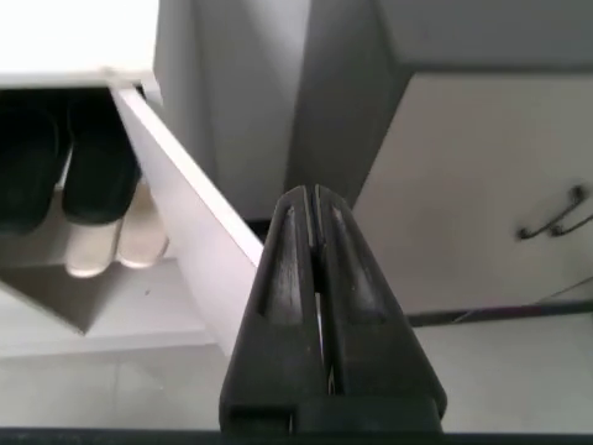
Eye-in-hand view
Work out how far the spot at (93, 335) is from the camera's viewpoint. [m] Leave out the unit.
0.833
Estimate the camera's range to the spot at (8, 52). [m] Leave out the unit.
0.303
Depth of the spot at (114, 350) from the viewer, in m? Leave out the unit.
0.919
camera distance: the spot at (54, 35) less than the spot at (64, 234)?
Yes
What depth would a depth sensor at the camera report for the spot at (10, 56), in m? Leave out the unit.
0.301
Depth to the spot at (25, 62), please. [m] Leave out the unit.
0.298
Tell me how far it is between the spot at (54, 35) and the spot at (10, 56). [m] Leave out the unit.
0.038
